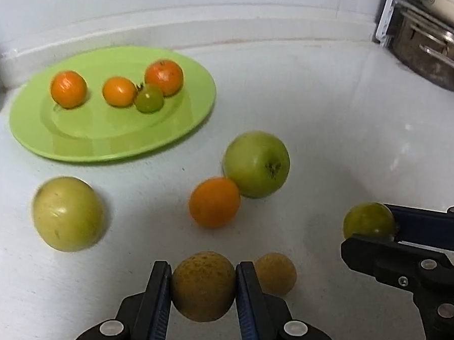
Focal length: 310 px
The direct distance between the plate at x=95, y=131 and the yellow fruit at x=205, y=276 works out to 8.7 in.
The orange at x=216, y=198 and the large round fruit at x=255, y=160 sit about 1.5 in from each other.
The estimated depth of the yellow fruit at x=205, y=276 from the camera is 4.2 in.
